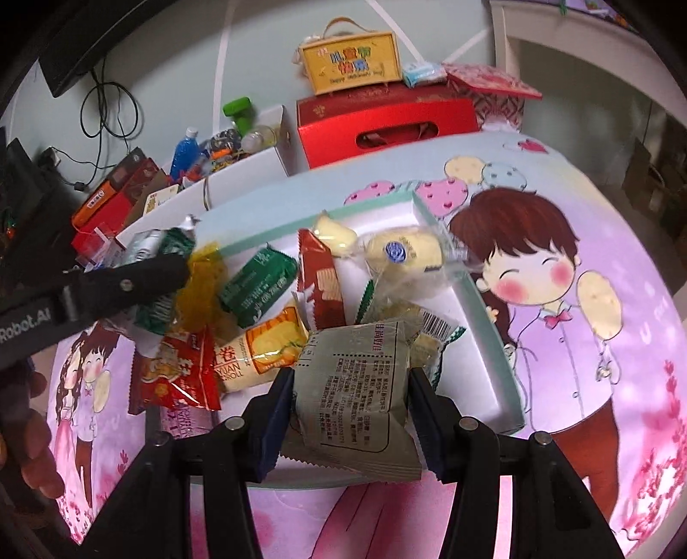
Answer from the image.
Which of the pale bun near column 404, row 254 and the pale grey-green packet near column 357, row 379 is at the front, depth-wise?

The pale grey-green packet.

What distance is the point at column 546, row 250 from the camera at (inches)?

About 7.6 inches.

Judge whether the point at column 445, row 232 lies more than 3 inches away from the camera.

Yep.

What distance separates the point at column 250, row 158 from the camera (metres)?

About 0.365 metres.

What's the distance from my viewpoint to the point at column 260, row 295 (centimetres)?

About 22.5 centimetres.

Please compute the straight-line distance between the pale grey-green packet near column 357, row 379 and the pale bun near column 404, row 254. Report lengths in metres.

About 0.086 metres.

